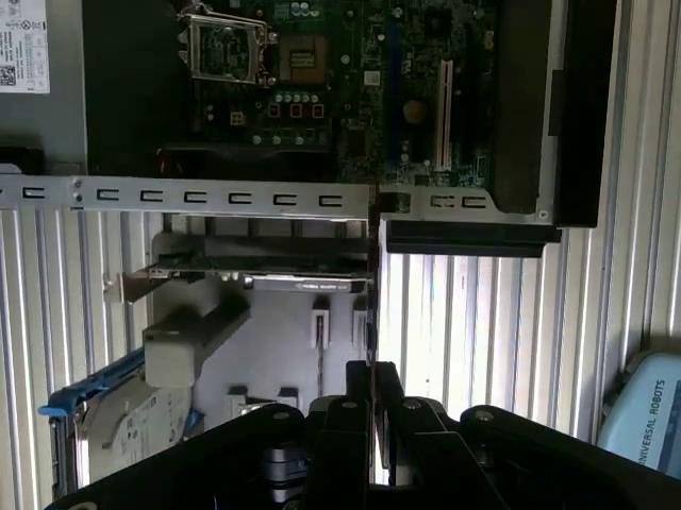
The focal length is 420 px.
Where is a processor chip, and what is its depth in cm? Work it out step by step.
Position in the image: (303, 53)
Opposite edges: (303, 35), (303, 84)
Span in pixels = 84 − 35 = 49 px
True span ≈ 3.9 cm
Distance = focal length × true span / span in pixels = 420 × 3.9 / 49 = 33.4 cm
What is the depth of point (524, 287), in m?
0.372
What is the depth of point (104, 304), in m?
0.391
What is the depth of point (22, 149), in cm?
21.0
